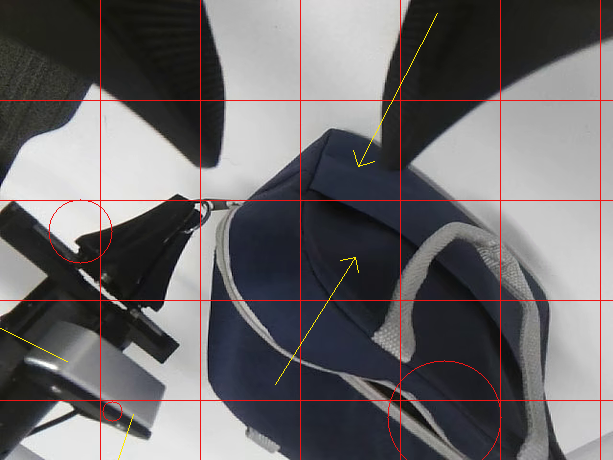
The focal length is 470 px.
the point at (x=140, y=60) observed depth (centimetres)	7.2
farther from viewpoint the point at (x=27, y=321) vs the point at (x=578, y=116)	point at (x=578, y=116)
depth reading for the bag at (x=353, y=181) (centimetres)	30.8
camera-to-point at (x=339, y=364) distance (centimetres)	22.5
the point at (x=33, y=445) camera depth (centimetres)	61.9
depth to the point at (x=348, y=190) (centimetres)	29.4
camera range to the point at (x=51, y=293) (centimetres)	25.3
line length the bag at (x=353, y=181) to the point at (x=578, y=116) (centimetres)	19.0
